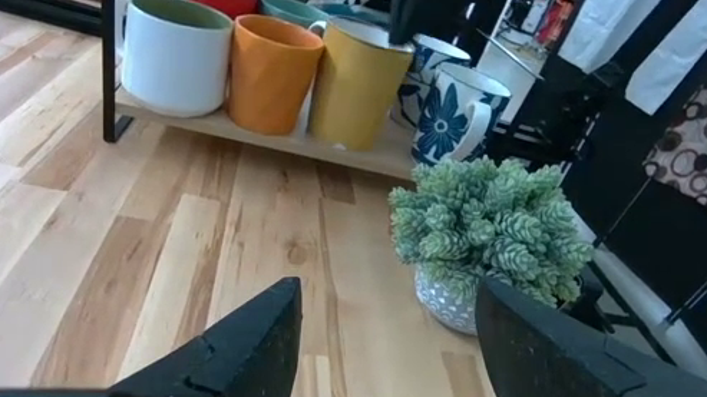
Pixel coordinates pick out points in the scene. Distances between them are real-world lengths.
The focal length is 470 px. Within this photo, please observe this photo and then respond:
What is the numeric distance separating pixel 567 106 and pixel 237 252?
2.269 feet

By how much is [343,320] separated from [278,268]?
2.84 inches

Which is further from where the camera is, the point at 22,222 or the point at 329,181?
the point at 329,181

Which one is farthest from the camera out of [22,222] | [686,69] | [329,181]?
[686,69]

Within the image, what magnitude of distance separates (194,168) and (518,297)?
1.436ft

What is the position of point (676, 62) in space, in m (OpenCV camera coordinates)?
(1.557, -0.656, 2.251)

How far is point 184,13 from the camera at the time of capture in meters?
0.483

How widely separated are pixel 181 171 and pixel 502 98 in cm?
34.3

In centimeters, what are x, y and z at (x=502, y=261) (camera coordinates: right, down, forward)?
(10.2, 4.4, 31.7)

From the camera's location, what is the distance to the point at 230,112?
481mm

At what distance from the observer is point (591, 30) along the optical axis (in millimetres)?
2714

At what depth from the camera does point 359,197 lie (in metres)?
0.536

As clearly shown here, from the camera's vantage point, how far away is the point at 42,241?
1.107ft

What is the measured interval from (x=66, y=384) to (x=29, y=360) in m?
0.028

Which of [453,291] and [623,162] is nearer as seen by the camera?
[453,291]

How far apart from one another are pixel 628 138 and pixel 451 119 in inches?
95.05

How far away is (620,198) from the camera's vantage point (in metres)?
2.515

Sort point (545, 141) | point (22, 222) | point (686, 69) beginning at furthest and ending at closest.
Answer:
point (686, 69)
point (545, 141)
point (22, 222)

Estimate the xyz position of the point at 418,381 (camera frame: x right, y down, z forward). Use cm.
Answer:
(4.8, 13.6, 33.8)

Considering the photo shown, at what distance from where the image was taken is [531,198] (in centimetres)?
35.6

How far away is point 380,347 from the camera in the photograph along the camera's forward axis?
354 millimetres

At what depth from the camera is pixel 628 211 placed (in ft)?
8.083

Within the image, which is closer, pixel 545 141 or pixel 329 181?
pixel 329 181
